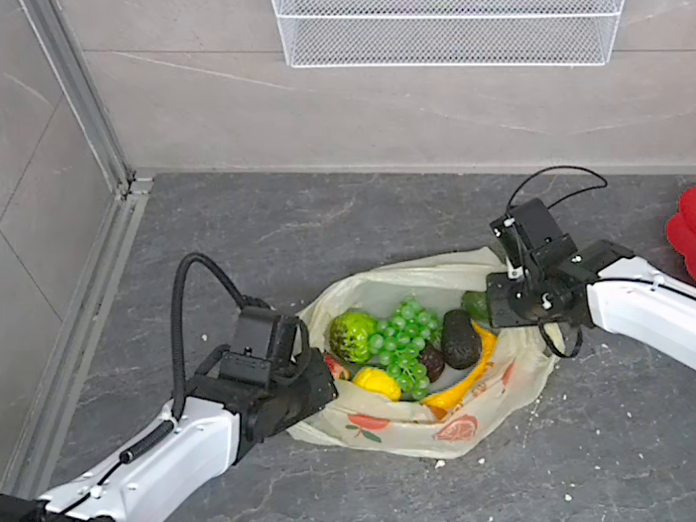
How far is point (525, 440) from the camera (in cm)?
93.0
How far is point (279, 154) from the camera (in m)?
1.239
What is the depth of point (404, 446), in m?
0.882
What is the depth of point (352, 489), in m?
0.891
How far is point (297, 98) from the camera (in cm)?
115.6
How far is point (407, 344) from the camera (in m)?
0.937
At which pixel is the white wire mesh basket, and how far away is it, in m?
(326, 12), 0.955 m
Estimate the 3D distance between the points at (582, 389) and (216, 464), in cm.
52.9
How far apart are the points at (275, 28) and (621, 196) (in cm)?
61.8
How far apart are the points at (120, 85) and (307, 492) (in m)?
0.684
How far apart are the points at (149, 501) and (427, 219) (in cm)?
71.9
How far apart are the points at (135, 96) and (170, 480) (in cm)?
78.0
